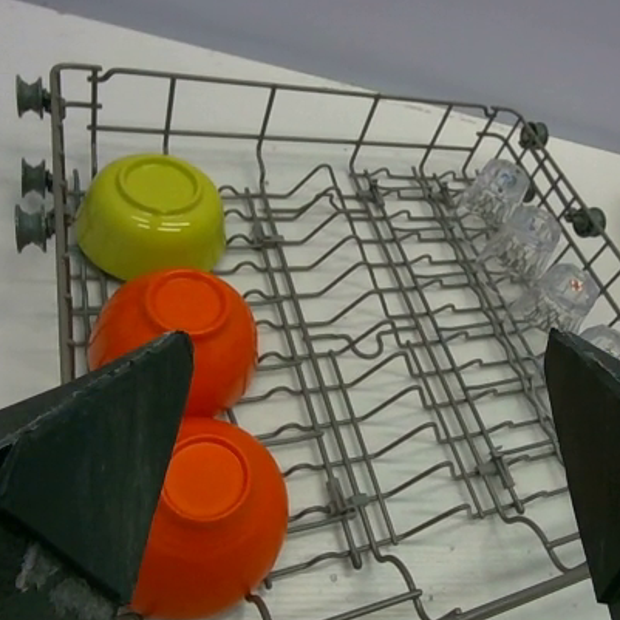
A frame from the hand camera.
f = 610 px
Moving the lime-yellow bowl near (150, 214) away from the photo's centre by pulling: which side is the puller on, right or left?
left
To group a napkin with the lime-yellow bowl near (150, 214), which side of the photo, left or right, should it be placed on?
left
